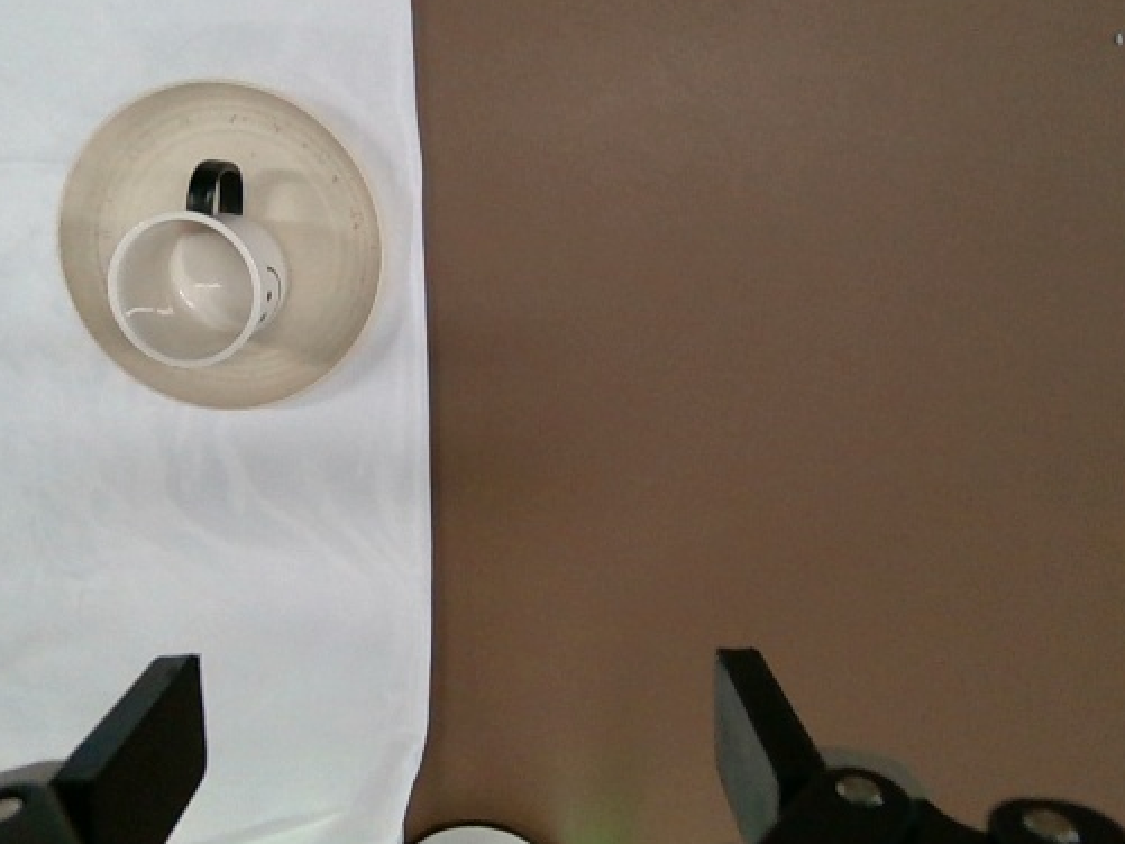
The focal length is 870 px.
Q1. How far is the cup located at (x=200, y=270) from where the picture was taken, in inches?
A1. About 24.1 in.

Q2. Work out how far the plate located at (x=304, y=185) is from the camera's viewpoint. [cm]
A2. Somewhere near 60.1 cm.

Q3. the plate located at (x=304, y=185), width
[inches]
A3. I'd say 8.7 in.

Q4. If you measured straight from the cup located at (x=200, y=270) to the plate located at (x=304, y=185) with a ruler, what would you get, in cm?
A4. Around 9.6 cm, point to point.

